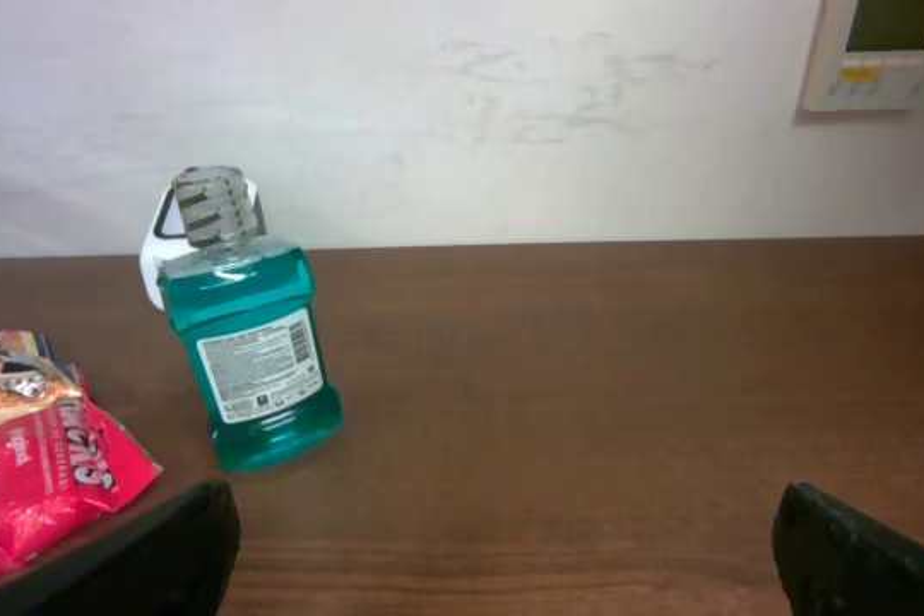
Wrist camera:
How far is it, along the gripper's heading, from the fingertips to the red snack packet near (57, 467)? Tell me briefly.

Close to 16 cm.

Should the TCP slide left or right to align with the red snack packet near (57, 467)? Tell me briefly.

Left, as far as I can tell.

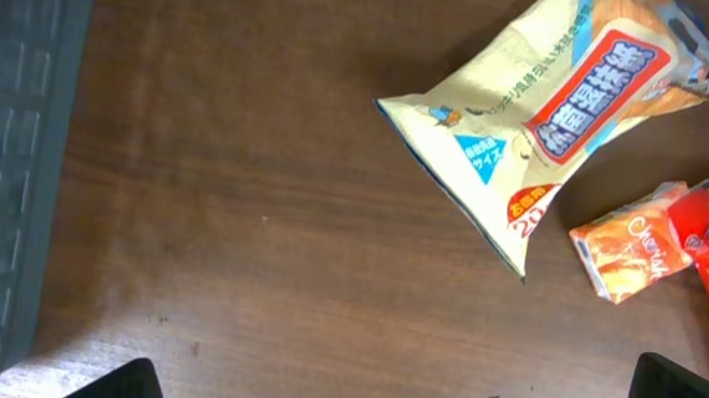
How far is it, along the gripper's heading, from the fingertips to the small orange pack near (631, 254)? Tell me briefly.

Close to 19 cm.

Should the TCP slide left or right to align with the yellow snack bag near (602, 62)? Tell me briefly.

Right, as far as I can tell.

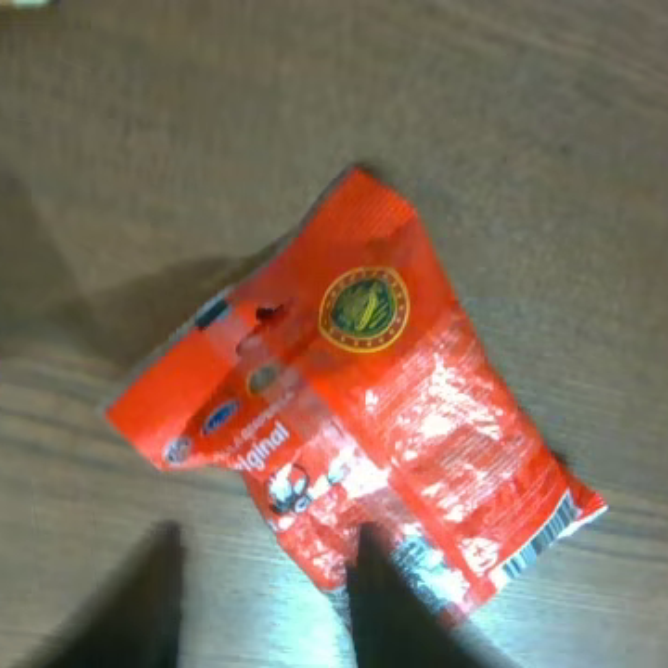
How far is it, along the gripper's heading, from the fingertips to the red snack packet near (325, 388)? Tell me briefly.

Close to 8 cm.

Should the TCP slide left or right to align with the red snack packet near (325, 388)? Tell me briefly.

Right, as far as I can tell.

